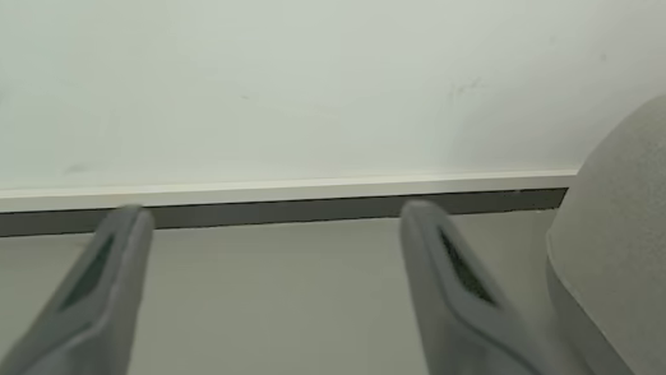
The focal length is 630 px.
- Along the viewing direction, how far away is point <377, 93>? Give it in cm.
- 80.0 cm
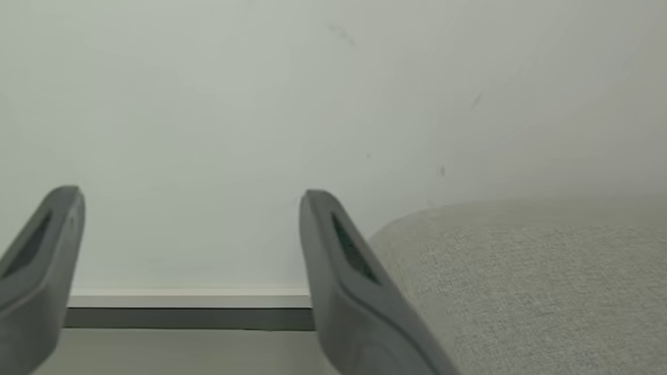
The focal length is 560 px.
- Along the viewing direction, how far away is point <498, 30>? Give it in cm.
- 66.2 cm
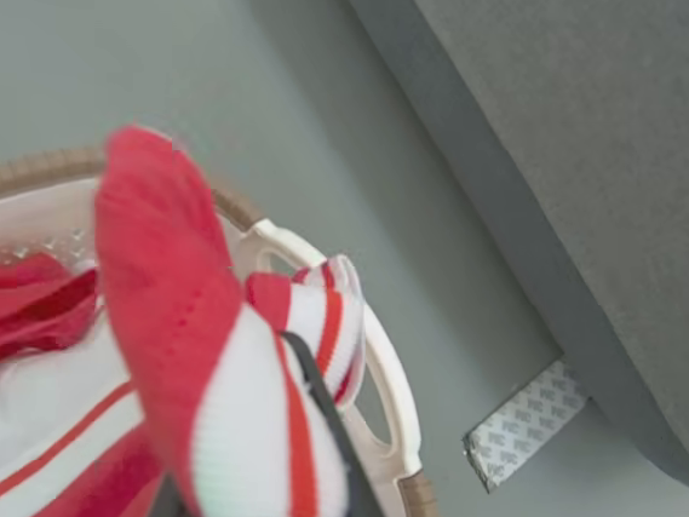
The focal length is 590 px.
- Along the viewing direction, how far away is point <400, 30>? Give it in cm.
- 42.2 cm
